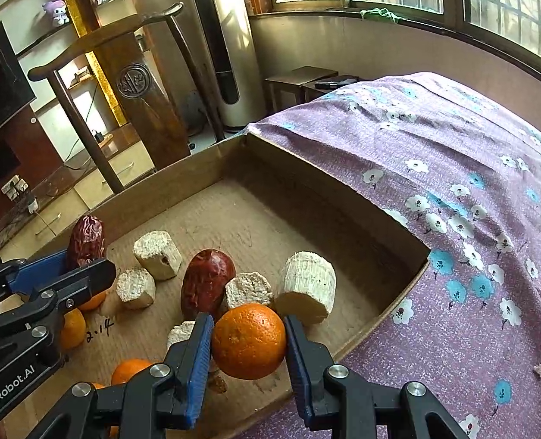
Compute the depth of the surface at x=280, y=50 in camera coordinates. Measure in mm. 1583
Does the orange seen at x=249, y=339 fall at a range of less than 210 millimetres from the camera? yep
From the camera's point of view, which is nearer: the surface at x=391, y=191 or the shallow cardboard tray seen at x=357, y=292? shallow cardboard tray seen at x=357, y=292
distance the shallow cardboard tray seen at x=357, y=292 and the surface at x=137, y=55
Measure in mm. 751
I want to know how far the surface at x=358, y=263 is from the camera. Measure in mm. 176
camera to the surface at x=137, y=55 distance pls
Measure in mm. 550
